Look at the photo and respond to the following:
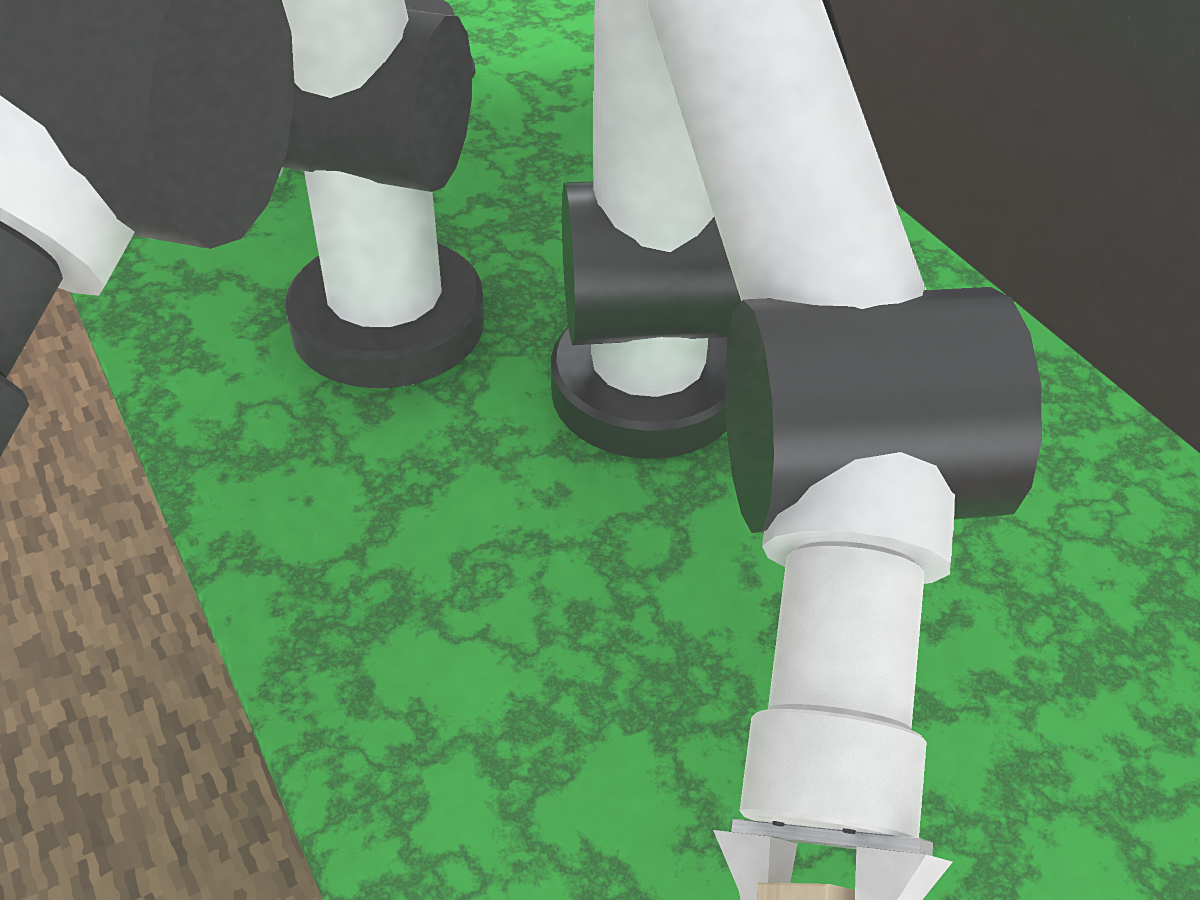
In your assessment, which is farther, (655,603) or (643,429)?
(643,429)

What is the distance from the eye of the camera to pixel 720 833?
0.527m

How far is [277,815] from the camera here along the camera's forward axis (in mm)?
1640

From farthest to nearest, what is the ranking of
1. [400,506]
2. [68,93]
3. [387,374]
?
[387,374], [400,506], [68,93]

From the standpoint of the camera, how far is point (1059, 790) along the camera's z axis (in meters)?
0.687

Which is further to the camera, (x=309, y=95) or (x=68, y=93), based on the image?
(x=309, y=95)

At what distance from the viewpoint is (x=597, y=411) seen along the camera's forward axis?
83.8 centimetres

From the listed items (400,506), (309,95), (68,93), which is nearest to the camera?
(68,93)

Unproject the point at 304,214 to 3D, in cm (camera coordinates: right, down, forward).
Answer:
(-24.6, -19.6, 104.6)

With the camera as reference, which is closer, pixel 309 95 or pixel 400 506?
pixel 309 95

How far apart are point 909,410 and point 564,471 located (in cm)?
36.8

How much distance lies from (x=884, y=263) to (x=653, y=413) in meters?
0.314

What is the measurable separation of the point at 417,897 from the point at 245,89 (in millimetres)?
401

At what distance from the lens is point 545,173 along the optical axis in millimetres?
1094

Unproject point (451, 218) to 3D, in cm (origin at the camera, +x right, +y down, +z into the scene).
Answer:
(-12.4, -19.3, 104.5)

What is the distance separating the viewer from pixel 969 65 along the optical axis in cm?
129.9

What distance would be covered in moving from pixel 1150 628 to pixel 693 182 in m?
0.387

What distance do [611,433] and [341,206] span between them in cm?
23.1

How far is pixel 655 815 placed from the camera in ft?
2.205

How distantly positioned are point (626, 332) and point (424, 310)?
0.181 metres

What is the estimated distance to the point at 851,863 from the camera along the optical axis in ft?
2.149

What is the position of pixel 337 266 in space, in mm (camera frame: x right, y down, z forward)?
(-180, -126, 863)

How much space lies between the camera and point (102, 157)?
42.8cm
